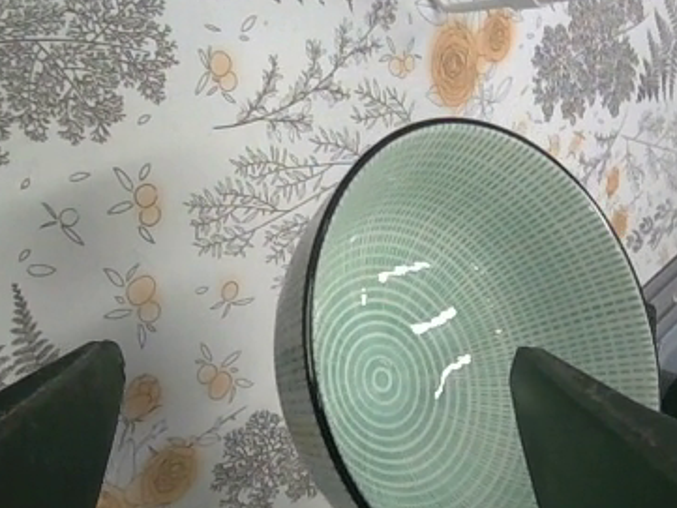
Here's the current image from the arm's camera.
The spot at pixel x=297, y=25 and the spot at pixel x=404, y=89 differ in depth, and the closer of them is the spot at pixel x=297, y=25.
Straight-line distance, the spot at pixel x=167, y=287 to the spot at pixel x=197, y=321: 2.1 centimetres.
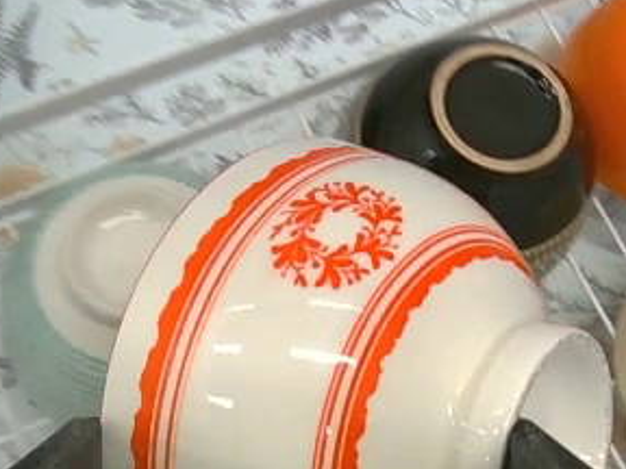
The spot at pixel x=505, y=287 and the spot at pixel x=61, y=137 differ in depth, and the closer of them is the spot at pixel x=505, y=287.
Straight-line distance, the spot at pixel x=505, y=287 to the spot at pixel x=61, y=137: 30.6 centimetres.
